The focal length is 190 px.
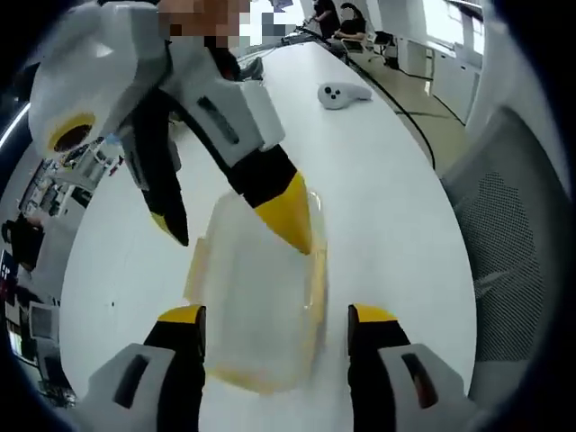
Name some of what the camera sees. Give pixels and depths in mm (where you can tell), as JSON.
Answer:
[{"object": "yellow latch", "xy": [318, 261]}, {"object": "desk", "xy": [378, 180], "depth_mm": 245}, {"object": "clear plastic container", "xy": [261, 297]}]

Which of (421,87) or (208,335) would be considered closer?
(208,335)

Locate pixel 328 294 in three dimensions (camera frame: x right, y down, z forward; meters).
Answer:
(0.047, 0.080, 0.187)

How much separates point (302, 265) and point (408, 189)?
0.595 feet

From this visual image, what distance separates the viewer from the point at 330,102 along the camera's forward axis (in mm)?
349

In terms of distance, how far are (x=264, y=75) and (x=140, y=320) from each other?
0.87 meters

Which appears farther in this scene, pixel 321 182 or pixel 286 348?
pixel 321 182

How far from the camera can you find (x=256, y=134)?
0.07 meters

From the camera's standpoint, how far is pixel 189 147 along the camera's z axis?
421 millimetres

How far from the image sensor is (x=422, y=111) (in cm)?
144.5

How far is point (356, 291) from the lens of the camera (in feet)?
0.59

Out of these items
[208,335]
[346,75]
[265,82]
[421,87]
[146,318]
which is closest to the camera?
[208,335]

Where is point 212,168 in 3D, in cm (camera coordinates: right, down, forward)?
(-13.7, -9.6, 34.2)

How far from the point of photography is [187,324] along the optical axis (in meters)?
0.08

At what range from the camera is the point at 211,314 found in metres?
0.20

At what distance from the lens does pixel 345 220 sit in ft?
0.74

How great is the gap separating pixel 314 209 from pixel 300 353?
0.17 meters
